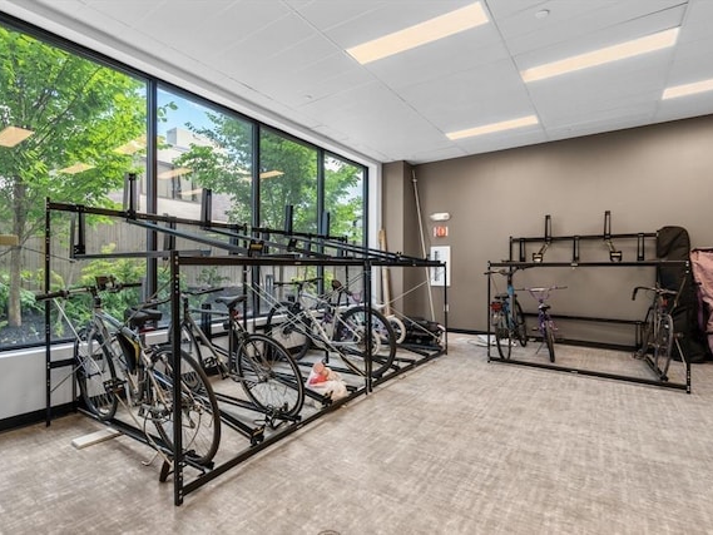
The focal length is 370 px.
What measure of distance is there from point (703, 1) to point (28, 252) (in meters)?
5.23

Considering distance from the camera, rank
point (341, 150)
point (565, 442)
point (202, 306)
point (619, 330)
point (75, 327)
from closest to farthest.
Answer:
point (565, 442) < point (75, 327) < point (202, 306) < point (619, 330) < point (341, 150)

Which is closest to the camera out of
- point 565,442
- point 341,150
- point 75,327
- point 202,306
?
point 565,442

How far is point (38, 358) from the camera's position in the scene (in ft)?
8.89

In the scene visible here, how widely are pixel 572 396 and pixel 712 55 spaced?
324 cm

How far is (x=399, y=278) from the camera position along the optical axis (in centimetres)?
643

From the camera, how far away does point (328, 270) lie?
224 inches

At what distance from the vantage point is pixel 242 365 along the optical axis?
9.26ft

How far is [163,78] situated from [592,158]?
544 cm

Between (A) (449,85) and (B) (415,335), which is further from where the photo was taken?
(B) (415,335)

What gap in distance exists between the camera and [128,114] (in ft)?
11.2

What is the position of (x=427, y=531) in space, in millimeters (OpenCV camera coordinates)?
(314, 1161, 1625)

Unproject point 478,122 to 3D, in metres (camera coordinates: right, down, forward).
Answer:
(1.57, -1.88, 4.78)

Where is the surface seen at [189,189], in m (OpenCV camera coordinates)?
(-1.77, -0.82, 3.93)

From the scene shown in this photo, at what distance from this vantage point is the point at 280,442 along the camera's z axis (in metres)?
2.43

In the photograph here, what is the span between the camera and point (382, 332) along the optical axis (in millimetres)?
4378

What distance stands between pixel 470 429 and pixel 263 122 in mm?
4118

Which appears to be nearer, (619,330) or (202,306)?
(202,306)

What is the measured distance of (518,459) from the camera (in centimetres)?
222

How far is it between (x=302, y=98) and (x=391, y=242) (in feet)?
10.2

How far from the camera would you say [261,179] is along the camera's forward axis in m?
4.66

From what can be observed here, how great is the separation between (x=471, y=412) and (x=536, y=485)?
95 cm
